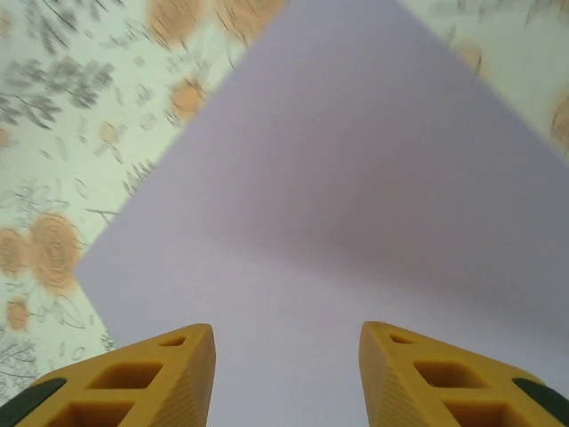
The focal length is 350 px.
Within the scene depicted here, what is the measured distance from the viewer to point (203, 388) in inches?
3.28

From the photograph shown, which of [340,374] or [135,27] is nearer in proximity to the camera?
[340,374]

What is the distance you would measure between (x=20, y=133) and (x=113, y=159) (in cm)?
7.4

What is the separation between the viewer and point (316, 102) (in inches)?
4.97

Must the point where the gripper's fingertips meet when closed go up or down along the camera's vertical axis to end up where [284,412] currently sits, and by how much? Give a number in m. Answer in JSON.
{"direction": "down", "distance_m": 0.047}

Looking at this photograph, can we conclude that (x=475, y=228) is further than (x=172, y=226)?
No

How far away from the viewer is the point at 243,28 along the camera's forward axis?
0.14 metres

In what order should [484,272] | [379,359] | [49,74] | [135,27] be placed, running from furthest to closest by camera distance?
1. [49,74]
2. [135,27]
3. [484,272]
4. [379,359]

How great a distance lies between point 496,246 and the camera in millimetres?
107

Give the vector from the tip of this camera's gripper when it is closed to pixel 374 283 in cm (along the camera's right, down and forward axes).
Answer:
(3.1, -0.9, 3.0)

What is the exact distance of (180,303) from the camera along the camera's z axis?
0.16 metres

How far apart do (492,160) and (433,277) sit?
0.135 feet

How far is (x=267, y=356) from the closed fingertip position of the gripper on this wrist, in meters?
0.06

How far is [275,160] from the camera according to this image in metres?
0.13

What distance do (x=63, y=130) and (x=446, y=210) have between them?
0.19 m

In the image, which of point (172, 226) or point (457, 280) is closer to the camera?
point (457, 280)

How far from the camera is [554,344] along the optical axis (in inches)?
4.06

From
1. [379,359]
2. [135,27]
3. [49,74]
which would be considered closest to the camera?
[379,359]

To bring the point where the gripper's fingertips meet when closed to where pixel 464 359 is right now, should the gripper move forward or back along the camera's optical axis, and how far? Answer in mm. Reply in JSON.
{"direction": "back", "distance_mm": 23}

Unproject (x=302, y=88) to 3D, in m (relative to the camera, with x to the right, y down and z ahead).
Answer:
(0.006, -0.045, 0.128)

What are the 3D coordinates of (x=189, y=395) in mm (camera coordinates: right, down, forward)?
(-20, 38, 73)

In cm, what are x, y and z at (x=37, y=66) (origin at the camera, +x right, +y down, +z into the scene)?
(-13.2, -7.8, 18.5)

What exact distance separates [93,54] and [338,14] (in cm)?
12.1

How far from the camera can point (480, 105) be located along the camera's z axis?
106 mm

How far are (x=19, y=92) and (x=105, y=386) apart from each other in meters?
0.20

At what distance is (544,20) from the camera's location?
0.10 m

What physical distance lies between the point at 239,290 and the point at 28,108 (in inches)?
6.27
